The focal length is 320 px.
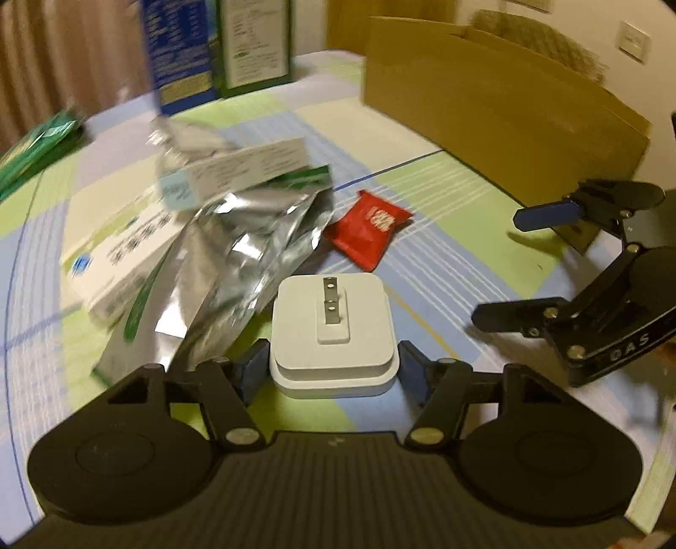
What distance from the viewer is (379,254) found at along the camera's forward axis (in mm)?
205

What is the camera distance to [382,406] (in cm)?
14.8

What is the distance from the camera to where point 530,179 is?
243 millimetres

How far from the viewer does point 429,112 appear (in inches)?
12.00

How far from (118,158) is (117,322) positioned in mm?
237

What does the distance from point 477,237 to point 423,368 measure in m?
0.157

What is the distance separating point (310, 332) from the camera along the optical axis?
5.44 inches

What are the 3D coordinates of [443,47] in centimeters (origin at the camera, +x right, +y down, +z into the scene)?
(10.6, -21.8, 24.0)

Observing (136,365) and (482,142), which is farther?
(482,142)

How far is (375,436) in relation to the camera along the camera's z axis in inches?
2.43

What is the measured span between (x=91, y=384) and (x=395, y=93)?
0.405 m

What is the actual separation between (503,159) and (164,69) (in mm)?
419

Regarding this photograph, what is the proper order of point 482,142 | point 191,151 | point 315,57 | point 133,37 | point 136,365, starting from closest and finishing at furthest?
point 136,365
point 191,151
point 482,142
point 315,57
point 133,37

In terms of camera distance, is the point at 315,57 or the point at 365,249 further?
the point at 315,57

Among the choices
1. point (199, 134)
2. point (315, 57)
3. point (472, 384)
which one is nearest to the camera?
point (472, 384)

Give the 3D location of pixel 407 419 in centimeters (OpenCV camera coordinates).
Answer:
(3.6, 7.5, 14.4)

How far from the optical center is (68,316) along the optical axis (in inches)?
6.51

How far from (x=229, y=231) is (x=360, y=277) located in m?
0.080

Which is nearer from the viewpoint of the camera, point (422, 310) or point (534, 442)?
point (534, 442)

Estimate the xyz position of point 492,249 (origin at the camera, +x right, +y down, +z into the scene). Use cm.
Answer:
(12.3, -1.6, 22.5)

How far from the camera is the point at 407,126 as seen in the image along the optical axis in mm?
345

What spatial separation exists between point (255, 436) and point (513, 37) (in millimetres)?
984

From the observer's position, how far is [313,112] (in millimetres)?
362
